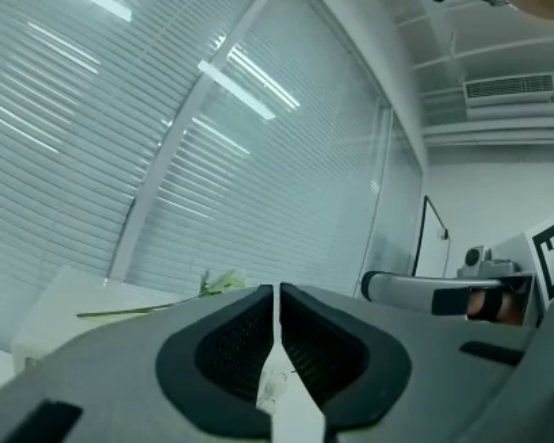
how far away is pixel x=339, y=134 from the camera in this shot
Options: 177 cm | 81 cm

81 cm

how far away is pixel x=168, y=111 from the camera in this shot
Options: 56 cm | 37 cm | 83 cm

37 cm

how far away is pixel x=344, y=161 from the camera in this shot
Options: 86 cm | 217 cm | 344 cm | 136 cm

86 cm

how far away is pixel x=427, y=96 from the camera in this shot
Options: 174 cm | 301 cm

174 cm

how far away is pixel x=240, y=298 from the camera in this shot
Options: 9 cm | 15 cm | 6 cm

9 cm

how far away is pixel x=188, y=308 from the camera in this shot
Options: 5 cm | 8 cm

8 cm

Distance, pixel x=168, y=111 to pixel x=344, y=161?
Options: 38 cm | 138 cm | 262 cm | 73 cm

73 cm

